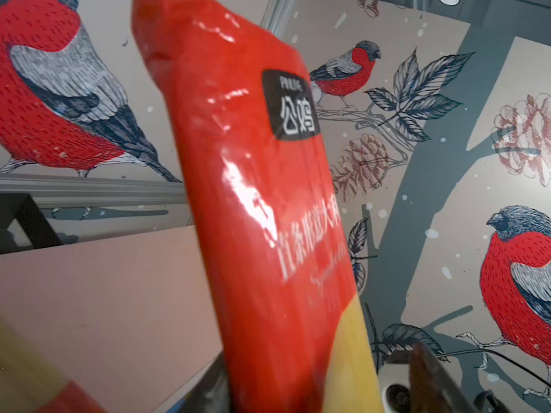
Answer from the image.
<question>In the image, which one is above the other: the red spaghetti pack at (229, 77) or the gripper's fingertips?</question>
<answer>the red spaghetti pack at (229, 77)</answer>
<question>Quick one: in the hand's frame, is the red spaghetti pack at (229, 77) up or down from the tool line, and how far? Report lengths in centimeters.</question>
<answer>up 7.4</answer>
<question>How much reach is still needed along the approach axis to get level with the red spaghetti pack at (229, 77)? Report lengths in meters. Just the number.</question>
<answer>0.012</answer>
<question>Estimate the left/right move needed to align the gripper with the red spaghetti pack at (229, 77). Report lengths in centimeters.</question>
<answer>left 2.0</answer>
